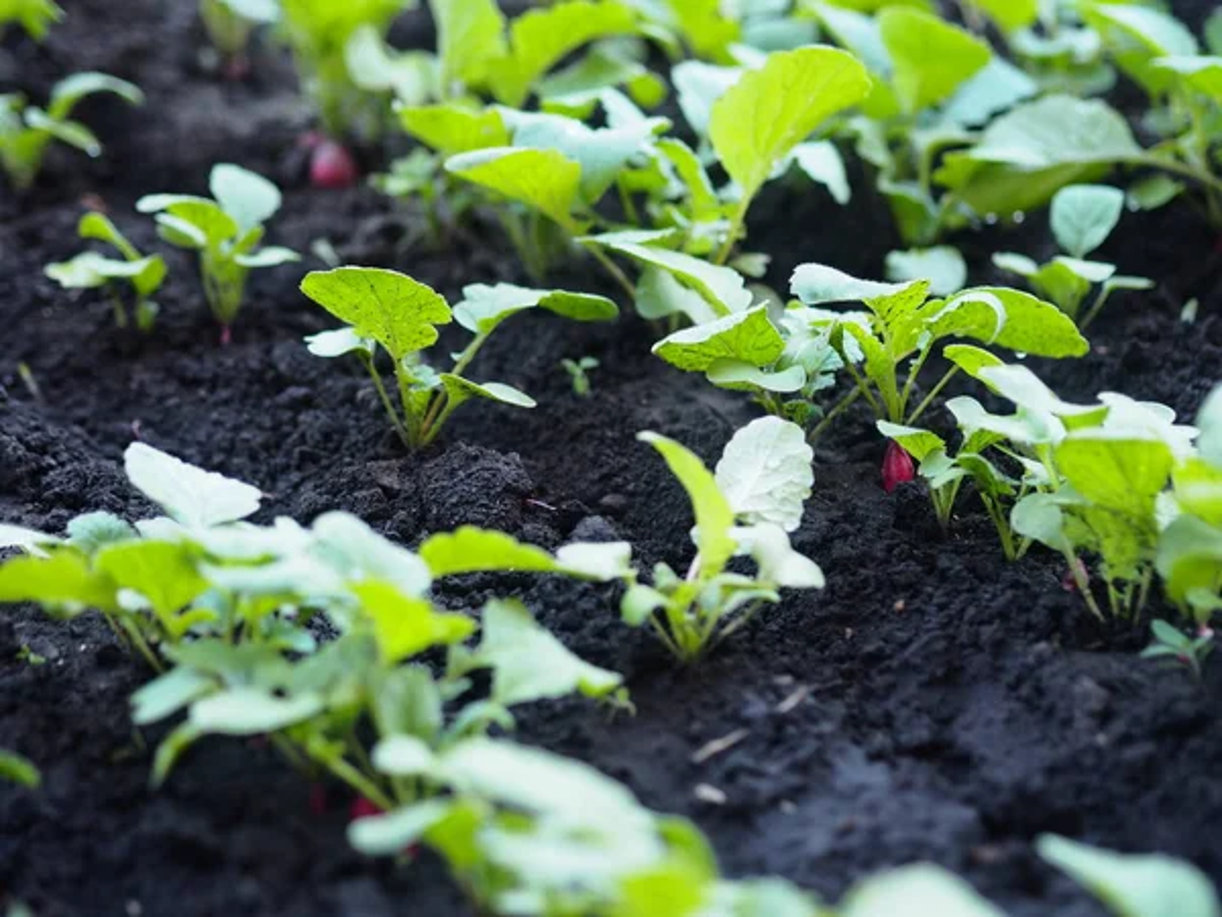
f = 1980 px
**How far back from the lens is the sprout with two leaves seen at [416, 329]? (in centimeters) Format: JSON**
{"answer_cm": 69.3}

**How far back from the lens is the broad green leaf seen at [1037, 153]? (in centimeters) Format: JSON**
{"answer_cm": 82.6}

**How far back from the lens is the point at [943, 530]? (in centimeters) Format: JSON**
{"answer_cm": 68.6}

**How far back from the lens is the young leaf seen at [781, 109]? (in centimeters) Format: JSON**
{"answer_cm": 73.8}

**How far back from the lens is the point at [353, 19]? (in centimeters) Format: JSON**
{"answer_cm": 93.7}

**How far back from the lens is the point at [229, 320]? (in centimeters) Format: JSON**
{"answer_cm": 83.9}

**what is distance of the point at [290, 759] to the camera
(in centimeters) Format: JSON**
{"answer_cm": 59.7}

